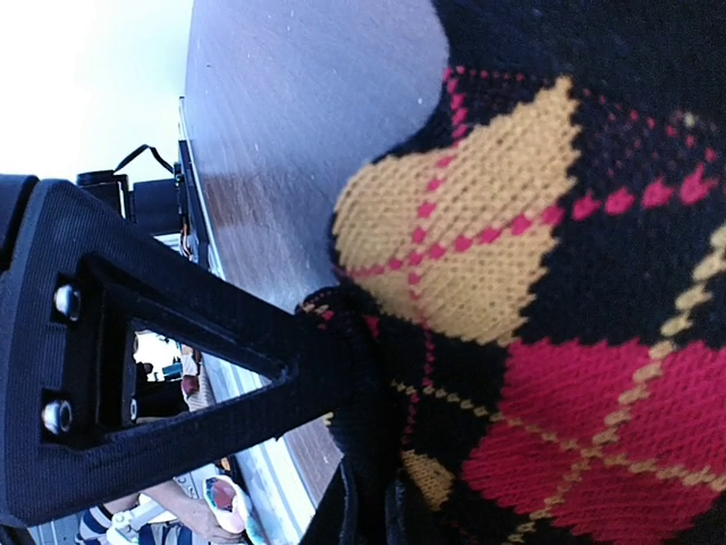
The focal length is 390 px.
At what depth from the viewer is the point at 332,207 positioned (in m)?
0.105

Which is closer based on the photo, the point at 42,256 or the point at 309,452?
the point at 42,256

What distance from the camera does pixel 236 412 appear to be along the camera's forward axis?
68 millimetres

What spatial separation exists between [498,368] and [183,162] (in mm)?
439

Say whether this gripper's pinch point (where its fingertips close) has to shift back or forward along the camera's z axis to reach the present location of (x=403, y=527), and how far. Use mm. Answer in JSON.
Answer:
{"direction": "back", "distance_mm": 31}

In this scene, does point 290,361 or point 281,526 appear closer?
point 290,361

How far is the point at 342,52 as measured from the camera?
3.51 inches

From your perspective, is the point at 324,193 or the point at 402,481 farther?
the point at 324,193

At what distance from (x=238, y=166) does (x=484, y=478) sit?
0.189 metres

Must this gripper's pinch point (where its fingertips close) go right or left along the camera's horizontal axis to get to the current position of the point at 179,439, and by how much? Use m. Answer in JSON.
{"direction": "left", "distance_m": 0.036}

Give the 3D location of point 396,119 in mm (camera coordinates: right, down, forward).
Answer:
(6, -31, 75)

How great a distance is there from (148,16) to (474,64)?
549mm

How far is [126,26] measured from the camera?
0.374 metres

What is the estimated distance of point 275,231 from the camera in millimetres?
153

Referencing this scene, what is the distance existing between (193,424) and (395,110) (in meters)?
0.073

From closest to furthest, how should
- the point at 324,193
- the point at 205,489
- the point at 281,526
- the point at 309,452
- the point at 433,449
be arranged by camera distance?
1. the point at 433,449
2. the point at 324,193
3. the point at 309,452
4. the point at 281,526
5. the point at 205,489

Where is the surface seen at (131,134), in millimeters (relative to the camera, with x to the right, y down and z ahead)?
(-368, -210, 493)

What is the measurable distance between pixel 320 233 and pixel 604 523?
101 mm

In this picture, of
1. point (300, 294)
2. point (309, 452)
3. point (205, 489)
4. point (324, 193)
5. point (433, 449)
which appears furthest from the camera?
point (205, 489)

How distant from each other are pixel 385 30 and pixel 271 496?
0.313m

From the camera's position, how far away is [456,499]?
6.8 cm

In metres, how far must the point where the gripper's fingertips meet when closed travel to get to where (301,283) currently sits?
0.071

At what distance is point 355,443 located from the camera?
0.259 ft

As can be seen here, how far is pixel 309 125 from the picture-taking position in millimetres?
112

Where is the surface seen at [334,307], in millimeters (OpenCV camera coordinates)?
(-8, 9, 92)

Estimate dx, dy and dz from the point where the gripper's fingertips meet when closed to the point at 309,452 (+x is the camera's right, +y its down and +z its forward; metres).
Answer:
(-0.030, 0.031, 0.073)

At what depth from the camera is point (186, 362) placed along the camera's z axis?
0.619m
